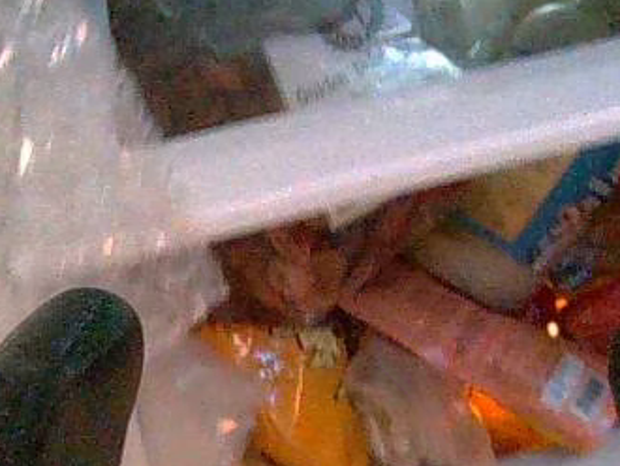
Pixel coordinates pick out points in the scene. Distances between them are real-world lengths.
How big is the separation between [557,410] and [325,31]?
0.199m

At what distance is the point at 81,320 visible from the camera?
90 millimetres

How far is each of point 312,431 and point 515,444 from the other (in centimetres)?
10.2

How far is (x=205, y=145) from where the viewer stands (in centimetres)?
19.4

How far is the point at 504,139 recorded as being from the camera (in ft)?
0.673

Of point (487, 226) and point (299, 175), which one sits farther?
point (487, 226)

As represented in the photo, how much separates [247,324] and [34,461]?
27.5cm

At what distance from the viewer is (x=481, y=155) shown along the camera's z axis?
0.204 meters

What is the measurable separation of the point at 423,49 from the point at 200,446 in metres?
0.184

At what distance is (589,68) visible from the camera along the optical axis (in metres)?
0.214

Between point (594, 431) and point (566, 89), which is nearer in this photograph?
point (566, 89)

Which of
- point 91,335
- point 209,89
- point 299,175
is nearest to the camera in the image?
point 91,335

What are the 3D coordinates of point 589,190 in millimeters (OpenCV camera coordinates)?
(135, -20, 370)

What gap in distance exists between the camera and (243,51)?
1.006 feet

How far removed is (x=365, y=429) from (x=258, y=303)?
8.3cm

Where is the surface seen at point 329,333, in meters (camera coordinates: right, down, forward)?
(0.009, 0.047, 0.355)

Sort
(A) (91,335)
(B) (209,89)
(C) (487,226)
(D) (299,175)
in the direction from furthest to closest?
(C) (487,226), (B) (209,89), (D) (299,175), (A) (91,335)

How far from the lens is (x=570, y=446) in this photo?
0.357 m

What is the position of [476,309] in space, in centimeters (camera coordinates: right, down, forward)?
(8.1, 3.7, 36.8)

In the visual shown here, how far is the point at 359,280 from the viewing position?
0.358 m

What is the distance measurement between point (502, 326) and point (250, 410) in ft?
0.419

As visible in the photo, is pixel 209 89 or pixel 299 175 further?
pixel 209 89

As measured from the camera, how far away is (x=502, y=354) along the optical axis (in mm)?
358
